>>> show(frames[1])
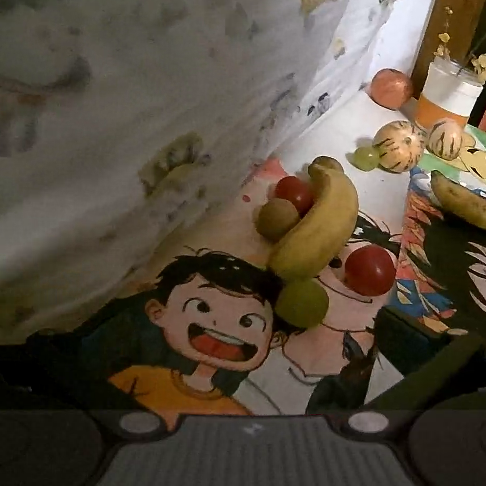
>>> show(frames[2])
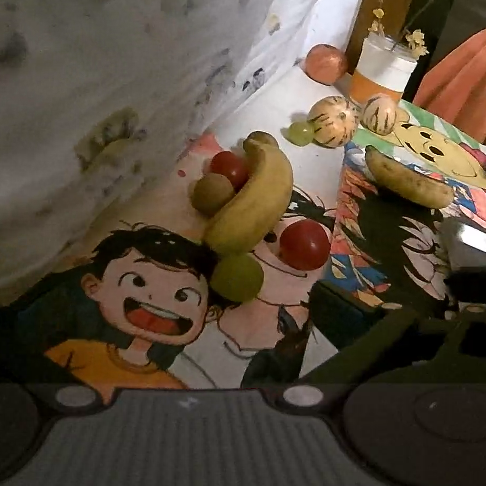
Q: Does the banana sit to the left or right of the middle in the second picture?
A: Right.
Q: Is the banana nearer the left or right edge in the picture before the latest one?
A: Right.
